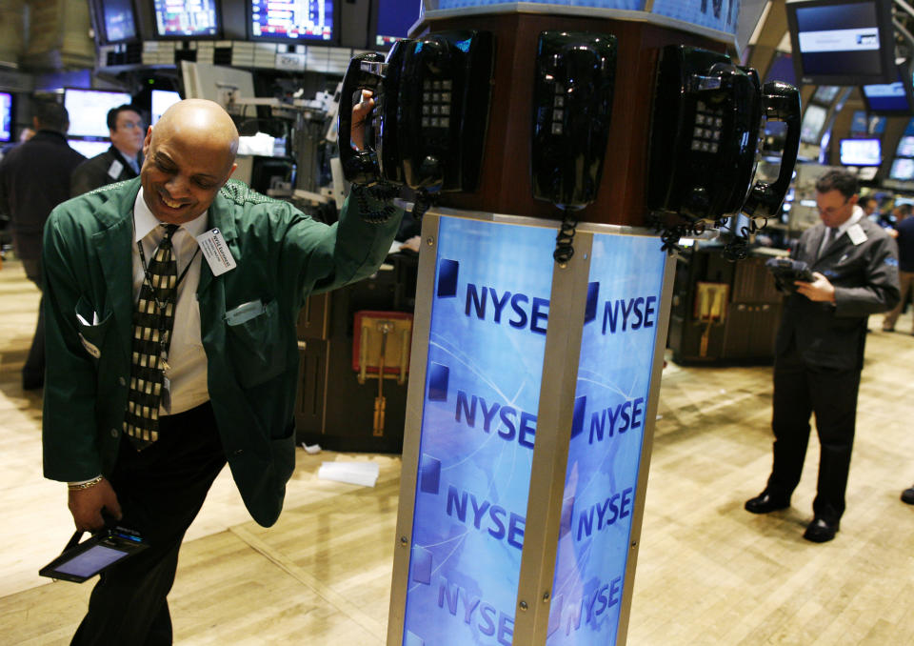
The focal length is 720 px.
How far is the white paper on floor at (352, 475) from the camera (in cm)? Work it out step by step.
Opposite edges: (318, 470), (379, 475)
Real size ≈ 34.0 cm
Apparent size = √((379 − 318)² + (475 − 470)²) = 61 px
Depth = focal length × real size ÷ apparent size = 720 × 34.0 ÷ 61 = 401.3 cm
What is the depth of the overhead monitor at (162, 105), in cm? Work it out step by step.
Opposite edges: (155, 89), (155, 124)
Real size ≈ 28.6 cm
Apparent size = 124 − 89 = 35 px
Depth = focal length × real size ÷ apparent size = 720 × 28.6 ÷ 35 = 588.3 cm
